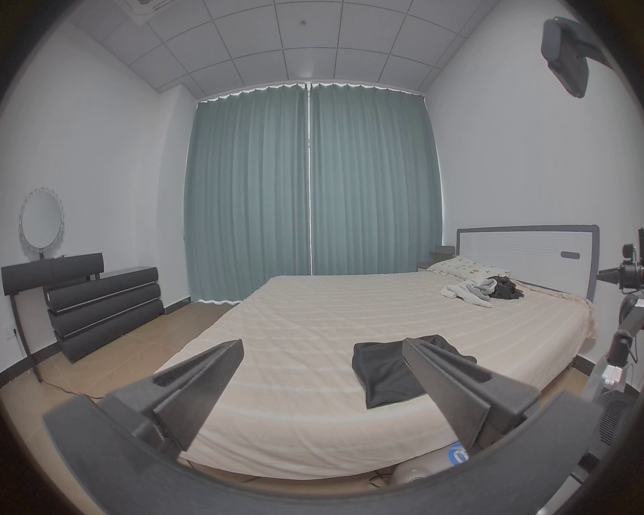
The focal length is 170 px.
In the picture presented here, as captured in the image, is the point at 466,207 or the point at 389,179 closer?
the point at 466,207

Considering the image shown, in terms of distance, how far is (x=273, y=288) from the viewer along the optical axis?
1.220 meters

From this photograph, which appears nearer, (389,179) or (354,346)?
(354,346)

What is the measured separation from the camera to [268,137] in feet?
5.902

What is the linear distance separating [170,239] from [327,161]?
2.062m

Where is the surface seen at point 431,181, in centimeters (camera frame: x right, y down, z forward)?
(141.5, -98.3, 189.5)

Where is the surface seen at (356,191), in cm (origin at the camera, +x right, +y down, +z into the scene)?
(39.8, -75.8, 190.2)

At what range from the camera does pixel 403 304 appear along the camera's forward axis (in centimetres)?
83.9

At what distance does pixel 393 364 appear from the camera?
0.380 m

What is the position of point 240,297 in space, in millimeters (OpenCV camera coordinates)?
(-987, 488, 1996)

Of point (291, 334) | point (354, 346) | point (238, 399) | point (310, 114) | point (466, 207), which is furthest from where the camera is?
point (310, 114)

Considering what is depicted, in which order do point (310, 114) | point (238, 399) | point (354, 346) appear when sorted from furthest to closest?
point (310, 114) > point (354, 346) > point (238, 399)

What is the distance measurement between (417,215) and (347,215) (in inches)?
34.71

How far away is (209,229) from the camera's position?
1.891 metres

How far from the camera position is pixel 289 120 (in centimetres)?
178.0

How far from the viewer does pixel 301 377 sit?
37.7cm

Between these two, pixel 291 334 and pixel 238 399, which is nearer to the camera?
pixel 238 399

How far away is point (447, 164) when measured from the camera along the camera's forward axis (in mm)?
1691

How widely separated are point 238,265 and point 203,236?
1.934ft

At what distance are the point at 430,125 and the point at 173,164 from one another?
339.0 centimetres

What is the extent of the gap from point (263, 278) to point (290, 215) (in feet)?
2.574

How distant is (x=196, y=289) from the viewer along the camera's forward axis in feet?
6.439

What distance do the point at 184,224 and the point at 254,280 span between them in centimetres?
119.2
